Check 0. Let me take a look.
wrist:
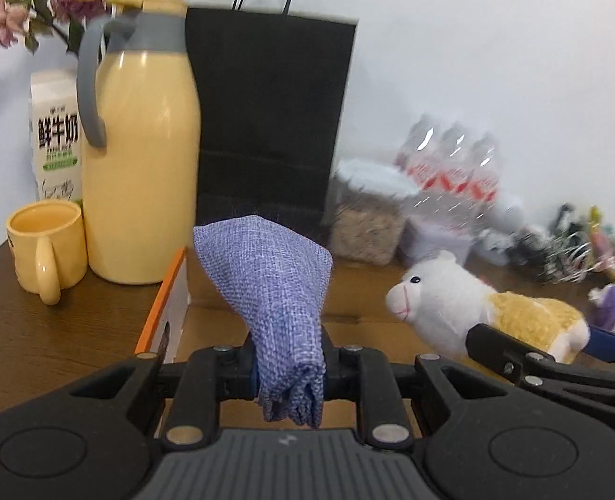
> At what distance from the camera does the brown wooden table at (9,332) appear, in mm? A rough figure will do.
248 millimetres
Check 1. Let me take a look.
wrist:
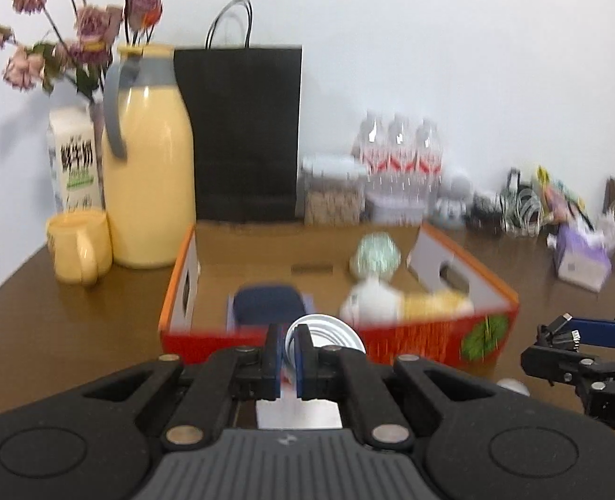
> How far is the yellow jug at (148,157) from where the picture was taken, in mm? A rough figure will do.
419 millimetres
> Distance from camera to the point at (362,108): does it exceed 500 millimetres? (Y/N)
Y
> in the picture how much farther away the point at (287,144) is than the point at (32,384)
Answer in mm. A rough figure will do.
341 millimetres
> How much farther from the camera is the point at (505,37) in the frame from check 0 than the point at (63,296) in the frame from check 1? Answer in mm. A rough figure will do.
111 millimetres
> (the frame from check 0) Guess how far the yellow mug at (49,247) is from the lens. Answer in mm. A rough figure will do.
278 millimetres
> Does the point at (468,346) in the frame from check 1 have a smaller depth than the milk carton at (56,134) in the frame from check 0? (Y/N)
Y
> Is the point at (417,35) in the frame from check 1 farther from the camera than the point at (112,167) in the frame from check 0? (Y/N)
Y
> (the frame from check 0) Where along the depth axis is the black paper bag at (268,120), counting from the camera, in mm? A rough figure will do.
440 millimetres
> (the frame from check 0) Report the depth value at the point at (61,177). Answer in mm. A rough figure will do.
386 millimetres
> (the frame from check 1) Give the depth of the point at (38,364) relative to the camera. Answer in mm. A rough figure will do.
261 millimetres
